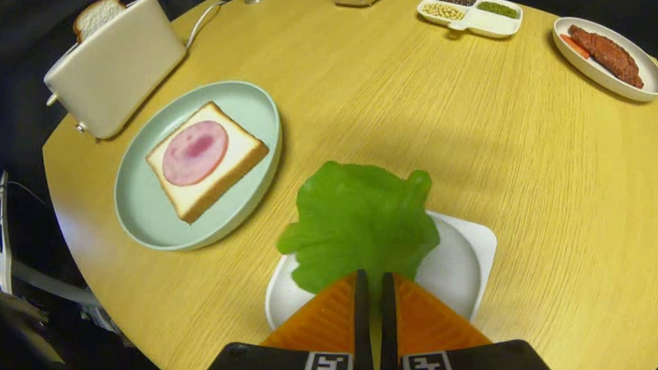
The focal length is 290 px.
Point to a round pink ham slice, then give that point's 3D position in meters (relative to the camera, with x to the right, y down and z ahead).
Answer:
[195, 153], at (-0.134, -0.032, 0.265)

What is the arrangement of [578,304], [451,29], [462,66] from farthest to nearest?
[451,29] → [462,66] → [578,304]

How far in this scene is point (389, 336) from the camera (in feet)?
0.306

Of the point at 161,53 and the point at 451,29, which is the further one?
the point at 161,53

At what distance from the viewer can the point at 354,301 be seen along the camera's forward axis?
4.82 inches

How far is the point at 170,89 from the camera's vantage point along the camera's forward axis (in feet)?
1.284

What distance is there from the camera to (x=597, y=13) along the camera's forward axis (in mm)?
276

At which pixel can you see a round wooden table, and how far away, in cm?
[512,169], 20.6 cm

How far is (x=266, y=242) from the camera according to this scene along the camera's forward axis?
0.766ft

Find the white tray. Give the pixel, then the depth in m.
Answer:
(465, 266), 0.176 m

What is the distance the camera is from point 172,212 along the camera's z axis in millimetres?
260

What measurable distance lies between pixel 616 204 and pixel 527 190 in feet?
0.322

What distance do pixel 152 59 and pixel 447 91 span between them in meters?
0.430

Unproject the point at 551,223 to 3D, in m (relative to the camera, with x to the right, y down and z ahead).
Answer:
(0.169, 0.039, 0.175)

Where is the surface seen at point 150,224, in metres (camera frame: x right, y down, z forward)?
(-0.185, 0.049, 0.256)

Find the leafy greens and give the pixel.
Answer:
(359, 222)

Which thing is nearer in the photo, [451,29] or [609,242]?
[609,242]

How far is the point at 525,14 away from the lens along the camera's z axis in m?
0.312

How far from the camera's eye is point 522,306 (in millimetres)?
154

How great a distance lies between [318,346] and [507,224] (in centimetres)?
17.2

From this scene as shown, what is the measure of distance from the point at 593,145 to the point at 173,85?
567 millimetres
